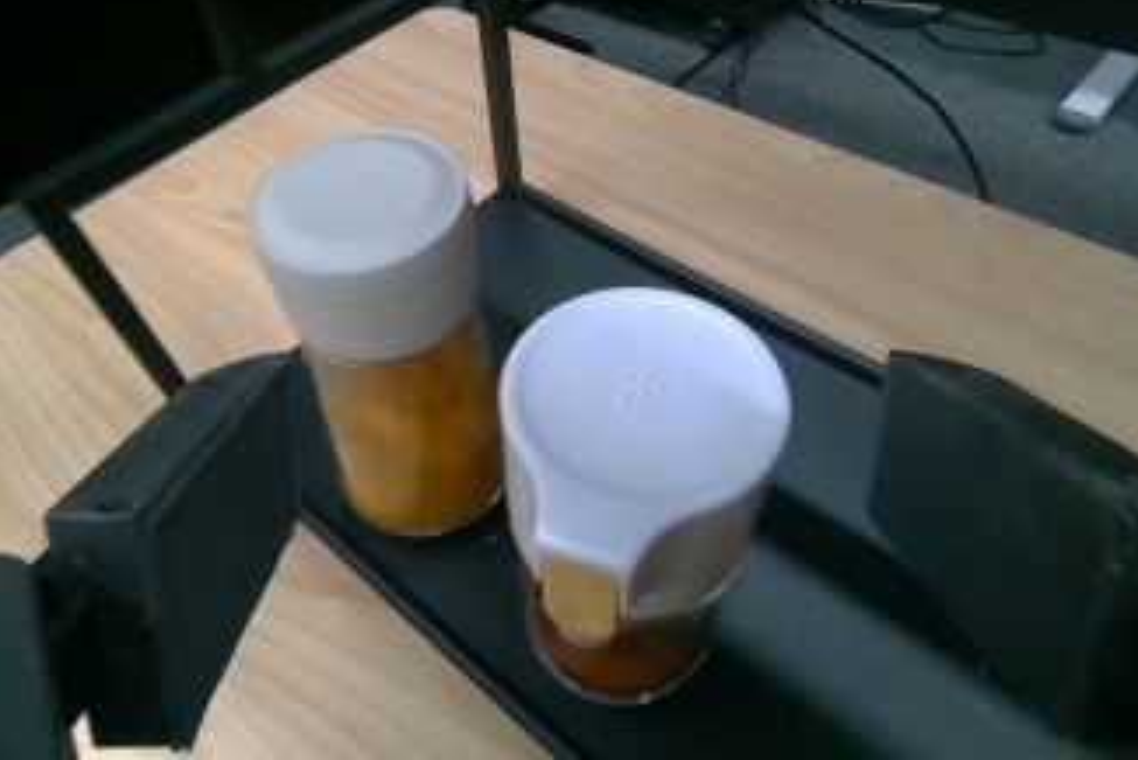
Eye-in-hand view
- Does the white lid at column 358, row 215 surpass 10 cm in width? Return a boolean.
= false
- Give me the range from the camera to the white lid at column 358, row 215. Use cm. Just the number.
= 18.6
